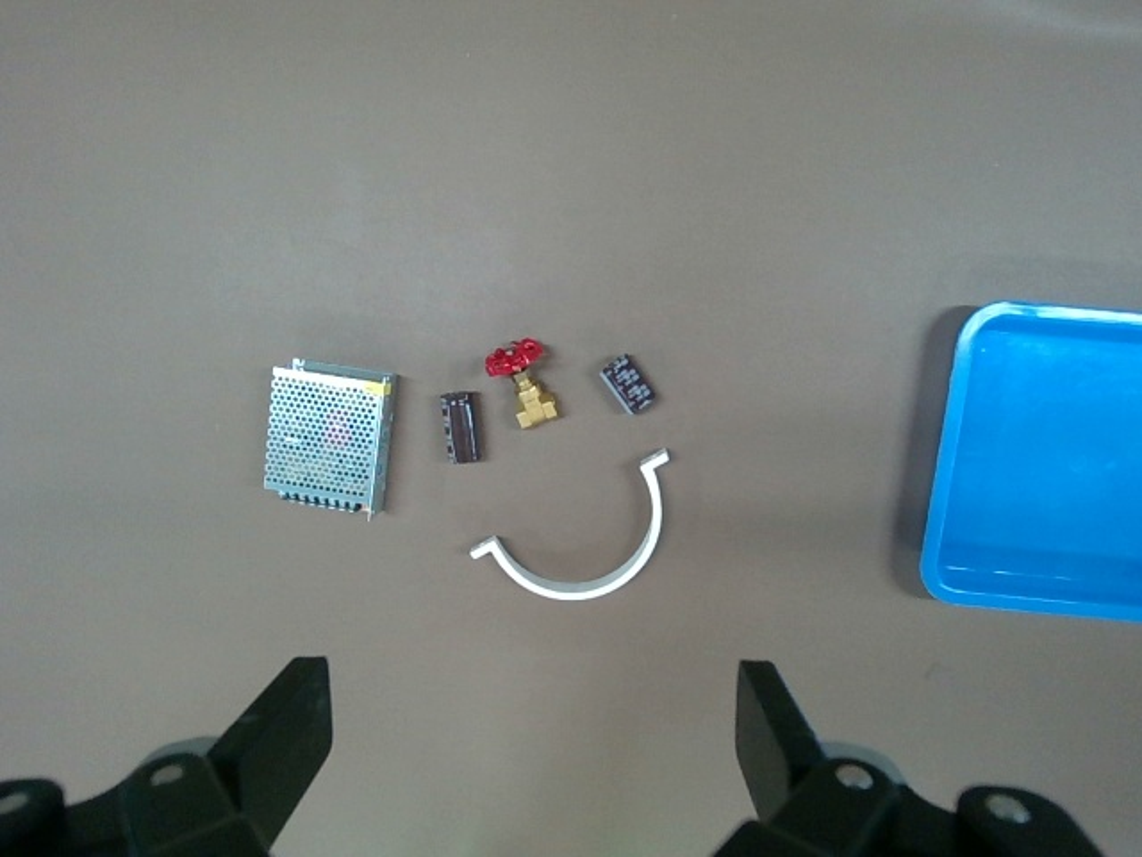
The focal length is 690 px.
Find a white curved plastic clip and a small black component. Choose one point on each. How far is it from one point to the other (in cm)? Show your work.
White curved plastic clip: at (564, 590), depth ≈ 63.7 cm
Small black component: at (457, 406), depth ≈ 61.1 cm
Difference in the image plane ≈ 19.2 cm
Depth difference = 63.7 - 61.1 = 2.6 cm
Straight-line distance = √(difference in the image plane² + depth difference²) = √(19.2² + 2.6²) = 19.4 cm
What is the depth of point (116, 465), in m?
0.657
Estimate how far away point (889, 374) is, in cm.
60.8
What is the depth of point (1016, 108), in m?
0.572
